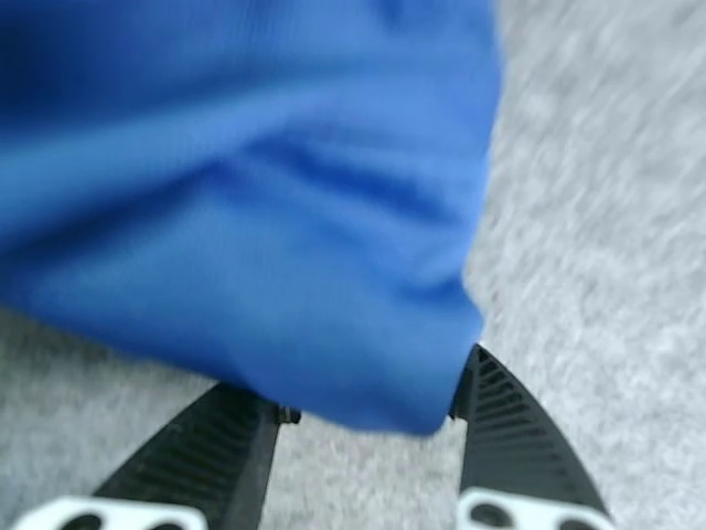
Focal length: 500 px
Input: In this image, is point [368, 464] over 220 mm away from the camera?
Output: No.
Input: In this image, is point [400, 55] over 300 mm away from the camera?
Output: No.
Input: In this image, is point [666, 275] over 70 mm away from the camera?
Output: Yes.
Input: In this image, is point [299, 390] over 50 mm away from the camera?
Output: Yes.
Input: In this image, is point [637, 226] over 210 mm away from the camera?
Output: No.
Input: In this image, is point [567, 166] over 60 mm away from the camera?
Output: Yes.
